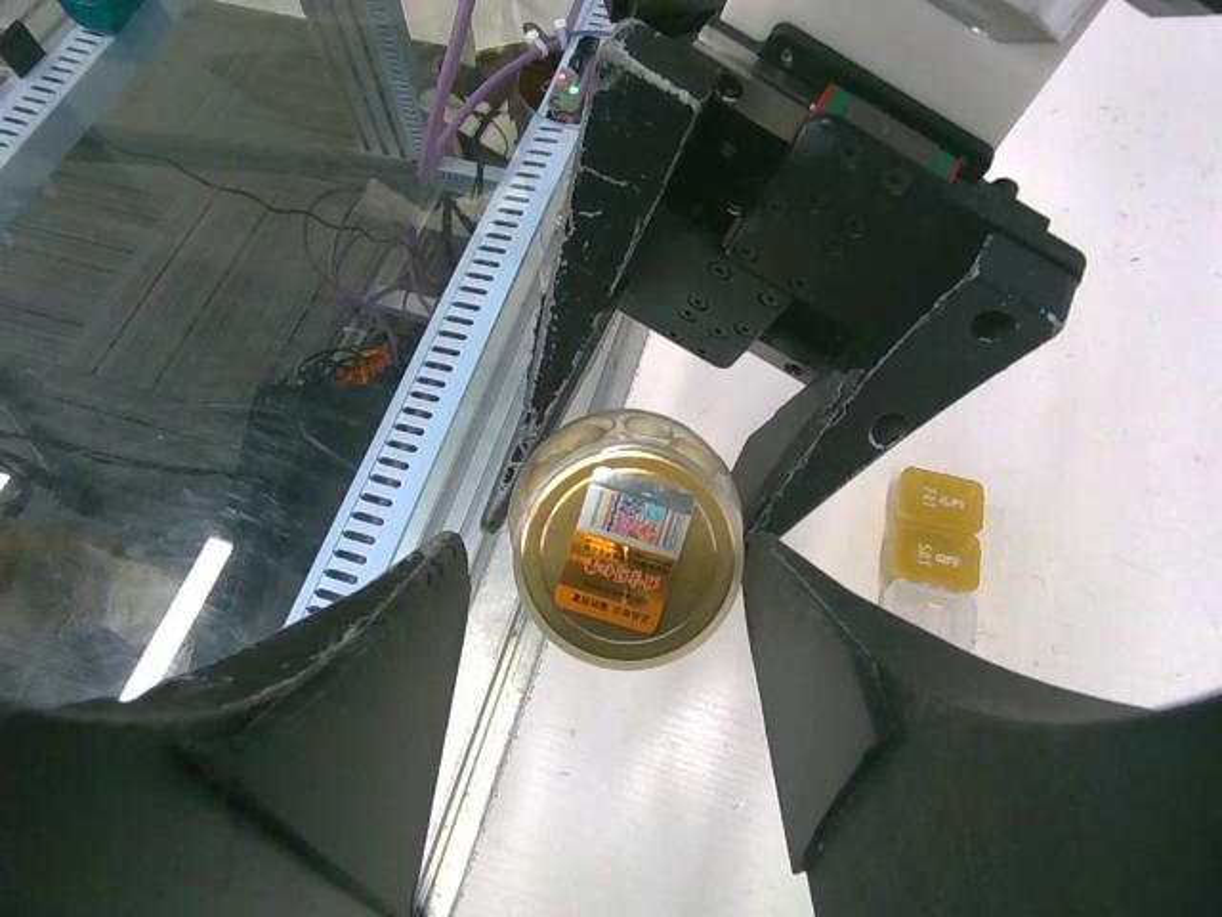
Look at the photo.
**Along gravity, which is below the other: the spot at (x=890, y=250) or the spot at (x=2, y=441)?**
the spot at (x=2, y=441)

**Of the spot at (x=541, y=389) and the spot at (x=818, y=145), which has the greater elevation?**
the spot at (x=818, y=145)

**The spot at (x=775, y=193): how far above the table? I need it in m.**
about 0.247 m

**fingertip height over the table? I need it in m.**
about 0.220 m

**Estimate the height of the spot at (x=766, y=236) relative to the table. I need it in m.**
about 0.234 m

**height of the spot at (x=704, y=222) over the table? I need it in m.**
about 0.227 m

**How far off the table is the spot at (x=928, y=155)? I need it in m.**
about 0.262 m

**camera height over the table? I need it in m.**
about 0.362 m

